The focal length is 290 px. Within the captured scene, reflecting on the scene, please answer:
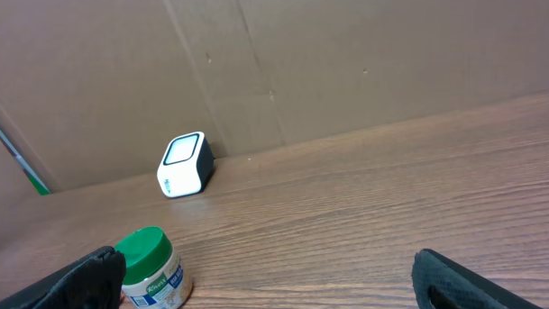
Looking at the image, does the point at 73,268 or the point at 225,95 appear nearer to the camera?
the point at 73,268

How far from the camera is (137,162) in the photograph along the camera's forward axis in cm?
79.5

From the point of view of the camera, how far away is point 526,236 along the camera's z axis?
0.277 m

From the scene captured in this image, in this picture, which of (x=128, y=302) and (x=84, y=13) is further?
(x=84, y=13)

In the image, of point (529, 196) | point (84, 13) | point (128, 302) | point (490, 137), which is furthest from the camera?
point (84, 13)

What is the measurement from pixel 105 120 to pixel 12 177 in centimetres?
48.7

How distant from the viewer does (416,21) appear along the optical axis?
19.53 inches

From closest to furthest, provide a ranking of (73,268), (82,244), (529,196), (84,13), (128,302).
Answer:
(73,268) < (529,196) < (128,302) < (82,244) < (84,13)

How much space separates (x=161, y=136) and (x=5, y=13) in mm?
433

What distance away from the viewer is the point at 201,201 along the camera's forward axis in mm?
548

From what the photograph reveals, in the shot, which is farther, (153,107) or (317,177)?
(153,107)

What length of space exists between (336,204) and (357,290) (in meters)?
0.144

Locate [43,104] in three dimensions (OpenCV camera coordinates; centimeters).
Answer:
(-62.0, -13.3, 77.8)

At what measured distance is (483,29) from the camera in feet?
1.580

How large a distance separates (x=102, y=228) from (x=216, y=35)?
0.444 metres

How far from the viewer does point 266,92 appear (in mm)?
613

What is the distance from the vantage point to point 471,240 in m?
0.292

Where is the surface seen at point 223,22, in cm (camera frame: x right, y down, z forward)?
(-9.9, -25.5, 56.1)

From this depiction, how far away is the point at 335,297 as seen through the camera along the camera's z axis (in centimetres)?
28.4

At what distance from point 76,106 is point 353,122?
695 millimetres

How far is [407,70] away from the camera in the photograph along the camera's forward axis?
537 millimetres

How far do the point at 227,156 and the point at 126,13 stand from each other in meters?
0.369

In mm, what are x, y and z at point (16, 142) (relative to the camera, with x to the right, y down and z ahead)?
(-787, -36, 884)
